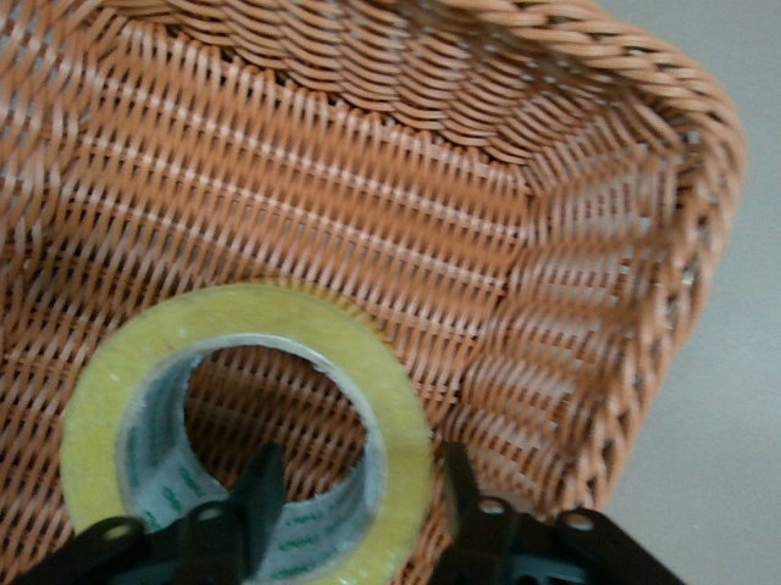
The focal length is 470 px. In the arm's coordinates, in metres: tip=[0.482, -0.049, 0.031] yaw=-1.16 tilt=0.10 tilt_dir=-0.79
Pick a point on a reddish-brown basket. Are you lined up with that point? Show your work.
Reddish-brown basket: pixel (508, 176)
Going straight down, the gripper lands at: (362, 466)
Offset right in the picture ≈ 0.059 m
Offset up in the picture ≈ 0.104 m
Picture right, in the arm's axes = (cos(yaw), sin(yaw)) = (cos(-1.16), sin(-1.16)) = (0.399, -0.917)
Picture up, in the arm's axes = (-sin(yaw), cos(yaw)) = (0.917, 0.399)
Move = offset right * picture right + offset up * picture up = 0.059 * (0.399, -0.917) + 0.104 * (0.917, 0.399) = (0.119, -0.013) m
Target = tip + move = (0.482, -0.049) + (0.119, -0.013) = (0.601, -0.062) m
Distance to move = sqrt(0.119^2 + (-0.013)^2) = 0.120 m
Lined up (within 0.02 m)? 0.120 >= 0.02, so no
